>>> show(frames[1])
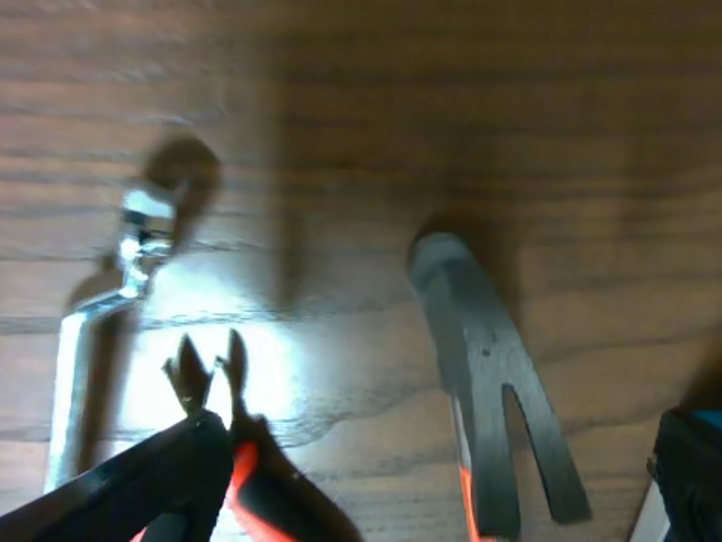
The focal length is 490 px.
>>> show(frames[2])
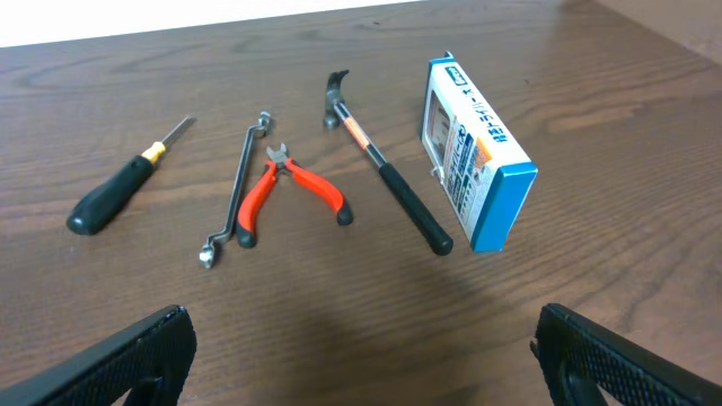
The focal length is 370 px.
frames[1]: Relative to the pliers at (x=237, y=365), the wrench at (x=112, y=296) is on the left in the image.
